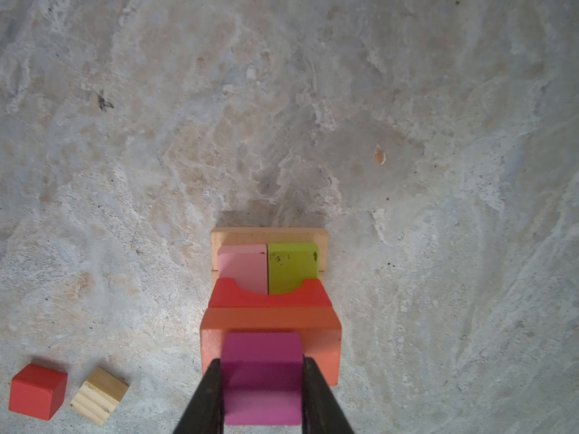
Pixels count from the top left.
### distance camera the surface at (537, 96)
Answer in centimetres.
17.2 cm

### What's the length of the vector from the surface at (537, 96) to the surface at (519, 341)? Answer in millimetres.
165 mm

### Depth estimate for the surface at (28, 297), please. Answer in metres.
0.156 m

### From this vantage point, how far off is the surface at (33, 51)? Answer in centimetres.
13.4 cm

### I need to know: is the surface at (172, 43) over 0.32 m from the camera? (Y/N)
N

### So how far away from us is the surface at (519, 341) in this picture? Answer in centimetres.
20.4 cm

